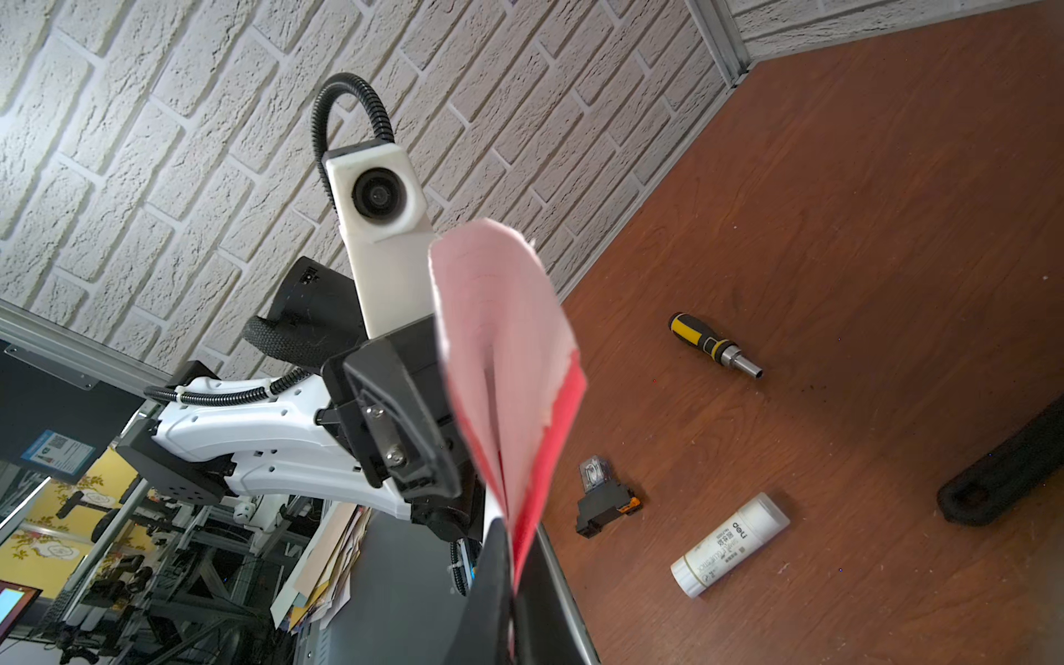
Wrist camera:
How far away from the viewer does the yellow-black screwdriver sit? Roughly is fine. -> Approximately 415 mm
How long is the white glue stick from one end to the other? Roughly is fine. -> Approximately 97 mm
